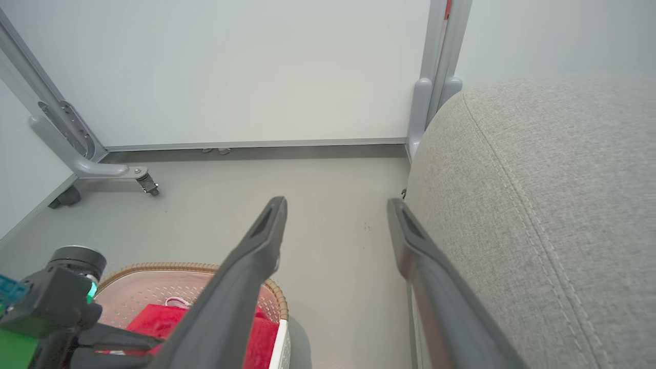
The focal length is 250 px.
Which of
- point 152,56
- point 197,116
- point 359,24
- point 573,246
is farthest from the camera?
point 197,116

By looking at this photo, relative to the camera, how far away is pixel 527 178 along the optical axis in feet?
0.614

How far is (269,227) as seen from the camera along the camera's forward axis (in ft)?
0.292

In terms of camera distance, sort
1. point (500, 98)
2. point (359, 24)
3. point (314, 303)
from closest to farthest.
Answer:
point (500, 98)
point (314, 303)
point (359, 24)

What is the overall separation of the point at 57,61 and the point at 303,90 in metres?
0.627

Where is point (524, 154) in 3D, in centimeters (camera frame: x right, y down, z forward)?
(16.1, -2.5, 20.3)

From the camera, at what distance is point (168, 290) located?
0.388m

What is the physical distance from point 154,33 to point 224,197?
0.411 metres

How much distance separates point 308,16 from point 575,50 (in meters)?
0.565

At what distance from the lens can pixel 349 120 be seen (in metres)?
0.660

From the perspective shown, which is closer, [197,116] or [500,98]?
[500,98]

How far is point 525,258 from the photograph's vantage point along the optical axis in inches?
6.18

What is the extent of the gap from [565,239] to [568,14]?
0.584 metres

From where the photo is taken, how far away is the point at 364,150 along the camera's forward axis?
77.2 centimetres

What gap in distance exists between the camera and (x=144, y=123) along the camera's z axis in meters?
0.702

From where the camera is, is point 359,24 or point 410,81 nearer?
point 359,24

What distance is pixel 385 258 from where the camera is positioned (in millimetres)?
507

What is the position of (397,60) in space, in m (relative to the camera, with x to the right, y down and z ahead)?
(0.155, -0.273, 0.554)

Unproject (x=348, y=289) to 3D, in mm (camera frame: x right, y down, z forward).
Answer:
(39, 196, 468)

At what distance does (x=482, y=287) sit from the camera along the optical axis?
173 mm

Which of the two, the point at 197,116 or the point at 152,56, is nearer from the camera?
the point at 152,56

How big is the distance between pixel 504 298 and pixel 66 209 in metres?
1.020

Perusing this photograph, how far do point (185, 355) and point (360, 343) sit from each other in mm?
423
